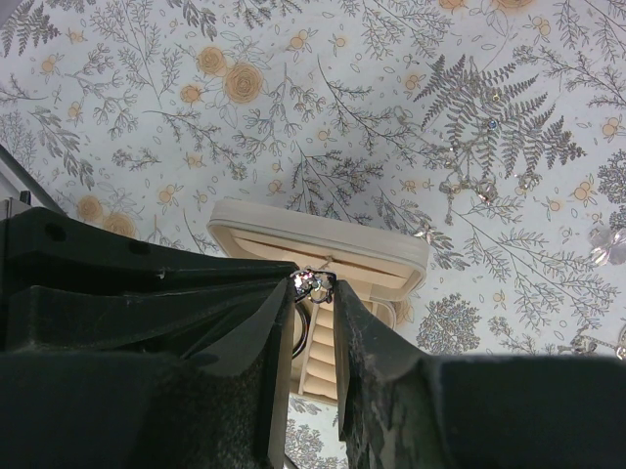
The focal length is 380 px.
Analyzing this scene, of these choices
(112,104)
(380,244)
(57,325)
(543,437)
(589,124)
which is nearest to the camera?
(543,437)

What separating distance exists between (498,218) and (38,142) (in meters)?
0.480

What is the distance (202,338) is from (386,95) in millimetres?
285

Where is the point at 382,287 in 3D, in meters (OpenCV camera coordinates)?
(0.059, 0.044, 0.342)

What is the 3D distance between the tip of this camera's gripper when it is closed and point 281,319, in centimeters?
4.7

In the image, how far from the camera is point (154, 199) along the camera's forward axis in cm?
39.5

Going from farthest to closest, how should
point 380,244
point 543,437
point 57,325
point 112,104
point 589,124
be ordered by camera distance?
point 112,104 > point 589,124 > point 380,244 > point 57,325 > point 543,437

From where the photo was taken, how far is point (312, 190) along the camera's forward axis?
1.220 feet

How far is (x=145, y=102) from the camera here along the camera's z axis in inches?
15.44

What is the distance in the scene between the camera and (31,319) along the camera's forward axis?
11.9cm

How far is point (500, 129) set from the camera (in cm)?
34.6

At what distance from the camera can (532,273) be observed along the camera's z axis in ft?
1.140

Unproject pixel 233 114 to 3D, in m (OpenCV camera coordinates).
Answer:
(-0.083, -0.123, 0.380)

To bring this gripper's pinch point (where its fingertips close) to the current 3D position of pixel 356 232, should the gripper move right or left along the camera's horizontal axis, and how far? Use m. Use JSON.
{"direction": "right", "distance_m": 0.027}

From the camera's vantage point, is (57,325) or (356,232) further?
(356,232)

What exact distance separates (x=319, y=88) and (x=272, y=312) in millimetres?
309

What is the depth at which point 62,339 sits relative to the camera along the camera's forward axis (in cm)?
12.3

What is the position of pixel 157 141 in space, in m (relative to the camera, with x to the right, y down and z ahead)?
(-0.163, -0.101, 0.392)

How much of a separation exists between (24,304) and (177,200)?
0.921 feet

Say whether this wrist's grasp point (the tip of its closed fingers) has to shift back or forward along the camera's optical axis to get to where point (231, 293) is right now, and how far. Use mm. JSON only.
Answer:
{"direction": "forward", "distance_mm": 26}

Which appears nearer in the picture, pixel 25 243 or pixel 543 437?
pixel 543 437

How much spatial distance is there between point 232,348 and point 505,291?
1.092 feet

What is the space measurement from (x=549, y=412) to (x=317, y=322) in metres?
0.329

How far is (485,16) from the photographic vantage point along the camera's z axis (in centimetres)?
34.4

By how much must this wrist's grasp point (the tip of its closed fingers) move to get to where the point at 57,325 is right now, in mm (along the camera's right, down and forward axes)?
(-84, 10, -26)

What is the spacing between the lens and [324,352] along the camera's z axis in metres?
0.353

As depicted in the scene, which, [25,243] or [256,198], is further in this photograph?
[256,198]
